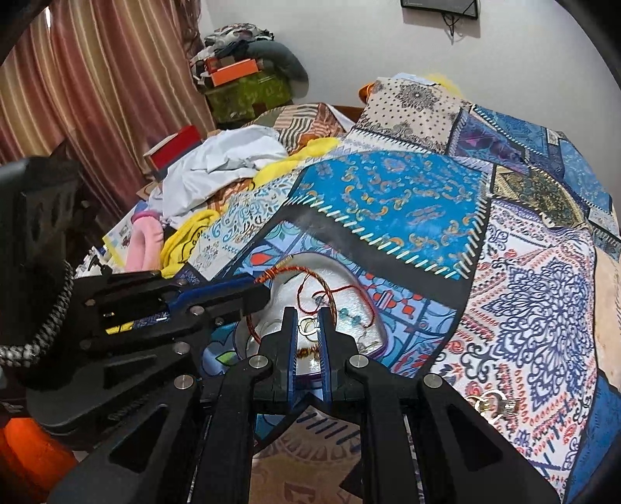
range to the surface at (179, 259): 50 cm
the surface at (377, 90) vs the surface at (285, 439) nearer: the surface at (285, 439)
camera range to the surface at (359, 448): 9 cm
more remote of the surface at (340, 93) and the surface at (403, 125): the surface at (340, 93)
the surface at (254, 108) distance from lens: 108 cm
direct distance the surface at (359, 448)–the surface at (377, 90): 66 cm
